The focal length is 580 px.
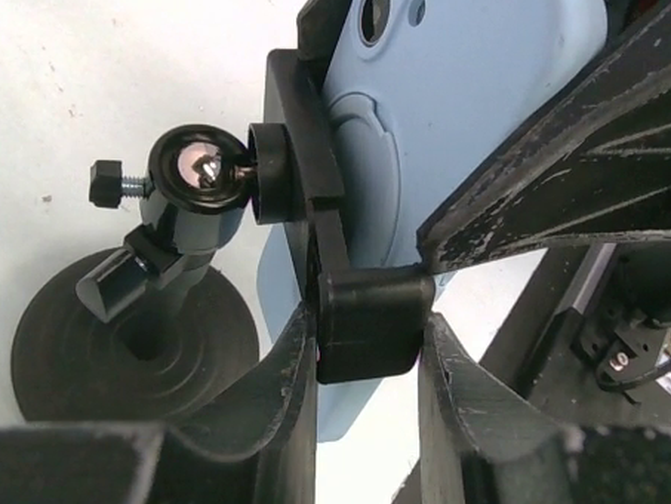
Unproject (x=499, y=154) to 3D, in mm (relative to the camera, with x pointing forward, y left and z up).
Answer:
(105, -30, 18)

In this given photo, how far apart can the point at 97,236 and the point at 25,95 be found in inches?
3.64

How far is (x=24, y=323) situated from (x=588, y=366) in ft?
1.165

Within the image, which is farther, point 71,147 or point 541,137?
point 71,147

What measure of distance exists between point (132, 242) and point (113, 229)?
0.578 feet

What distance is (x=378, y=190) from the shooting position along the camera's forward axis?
0.463ft

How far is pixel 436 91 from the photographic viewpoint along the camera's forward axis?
0.123m

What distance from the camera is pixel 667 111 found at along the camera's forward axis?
10.6 cm

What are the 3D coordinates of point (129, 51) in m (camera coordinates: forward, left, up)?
(0.372, 0.129, 0.127)

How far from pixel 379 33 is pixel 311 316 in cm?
7.0

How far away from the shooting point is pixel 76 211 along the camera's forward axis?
31.8 cm

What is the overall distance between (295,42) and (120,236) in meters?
0.203

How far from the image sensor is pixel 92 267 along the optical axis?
0.296 meters

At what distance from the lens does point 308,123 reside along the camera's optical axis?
150 millimetres

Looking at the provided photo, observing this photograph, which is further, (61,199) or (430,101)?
(61,199)

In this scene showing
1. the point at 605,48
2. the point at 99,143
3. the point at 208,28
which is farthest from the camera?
the point at 208,28

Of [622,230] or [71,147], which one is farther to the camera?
[71,147]

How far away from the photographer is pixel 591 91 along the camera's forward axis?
9.5cm

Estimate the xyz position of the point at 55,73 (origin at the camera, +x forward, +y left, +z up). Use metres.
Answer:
(0.345, 0.162, 0.104)

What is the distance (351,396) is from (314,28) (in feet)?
0.338

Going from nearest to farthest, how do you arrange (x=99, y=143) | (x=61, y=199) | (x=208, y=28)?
(x=61, y=199), (x=99, y=143), (x=208, y=28)

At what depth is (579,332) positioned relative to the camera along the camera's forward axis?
41.1 cm

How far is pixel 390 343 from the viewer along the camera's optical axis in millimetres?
129
